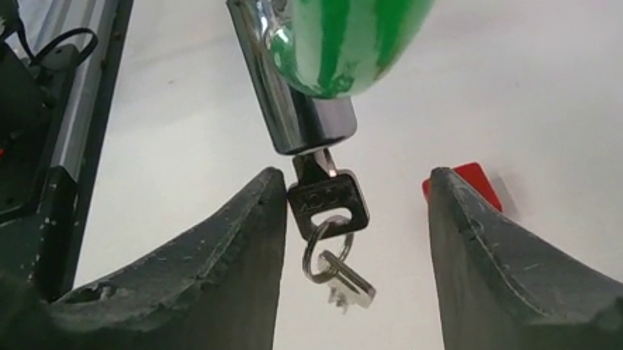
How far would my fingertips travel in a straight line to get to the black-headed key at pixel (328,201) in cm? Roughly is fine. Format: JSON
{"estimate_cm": 1}
